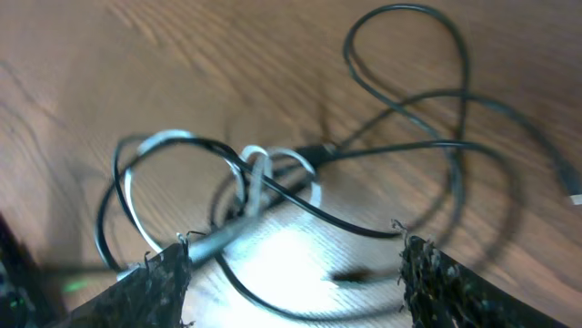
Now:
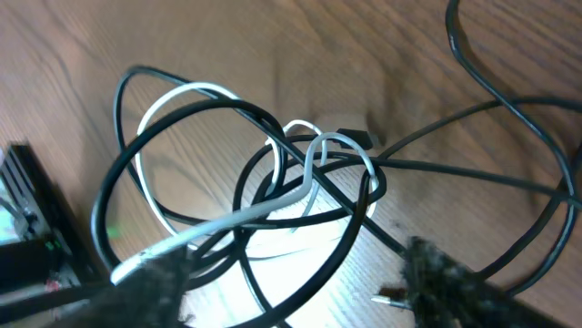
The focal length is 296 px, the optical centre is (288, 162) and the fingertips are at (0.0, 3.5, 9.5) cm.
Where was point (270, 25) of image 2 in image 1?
[203, 89]
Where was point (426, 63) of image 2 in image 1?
[336, 91]
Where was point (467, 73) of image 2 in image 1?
[367, 91]
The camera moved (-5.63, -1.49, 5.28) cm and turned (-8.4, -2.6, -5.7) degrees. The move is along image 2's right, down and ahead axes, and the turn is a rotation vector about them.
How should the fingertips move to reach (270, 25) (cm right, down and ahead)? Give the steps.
Match in image 1: (203, 89)
Lens distortion: small
Corrected for the turn = (203, 89) rotated by (8.4, 2.6, 5.7) degrees = (224, 34)
Shift in x = 224 - 270 = -46 px
Pixels from centre = 224 - 288 = -64 px
Depth = (focal length × move right - pixels from centre × move ahead) / shift = (296 × (-5.63) - (-64) × 5.28) / (-46) = (-1666.48 - (-337.92)) / (-46) = -1328.56 / (-46) = 28.9 cm
Right of the camera = (x - centre x) × depth / focal length = (270 - 288) × 28.9 / 296 = -1.8 cm
Down from the camera = (y - centre y) × depth / focal length = (25 - 162) × 28.9 / 296 = -13.4 cm
Offset = (right, down, depth) - fingertips = (-1.8, -13.4, 28.9) - (0.0, 3.5, 9.5) = (-1.8, -16.9, 19.4) cm
Between the fingers? no
